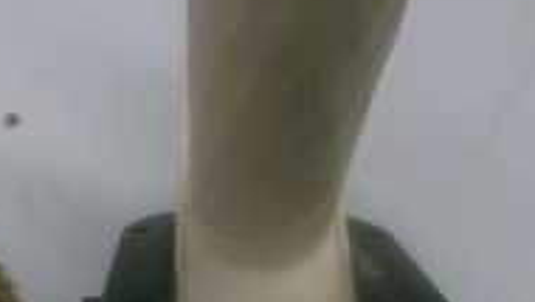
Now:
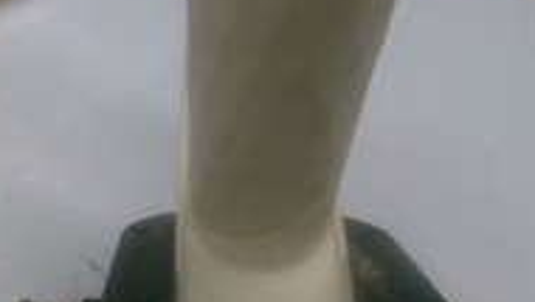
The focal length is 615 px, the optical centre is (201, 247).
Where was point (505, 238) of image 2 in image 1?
[362, 156]
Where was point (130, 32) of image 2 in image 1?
out of view
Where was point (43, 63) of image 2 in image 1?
out of view
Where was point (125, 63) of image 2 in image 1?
out of view
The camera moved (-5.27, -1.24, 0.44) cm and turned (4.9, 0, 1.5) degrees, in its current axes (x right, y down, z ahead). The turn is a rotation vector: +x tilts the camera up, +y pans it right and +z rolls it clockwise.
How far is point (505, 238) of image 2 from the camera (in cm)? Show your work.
In image 1: (362, 156)
Lens distortion: small
With the camera's turn undone = (362, 156) rotated by (-4.9, 0, -1.5) degrees = (359, 205)
Shift in x = 359 - 505 = -146 px
Pixels from centre = 359 - 201 = 158 px
Depth = (focal length * move right - pixels from centre * move ahead) / shift = (615 * (-5.27) - 158 * 0.44) / (-146) = (-3241.05 - 69.52) / (-146) = -3310.57 / (-146) = 22.7 cm
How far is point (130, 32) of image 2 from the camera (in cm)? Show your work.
In image 1: out of view, so can't triangulate
Depth by eye ~ 27.4 cm
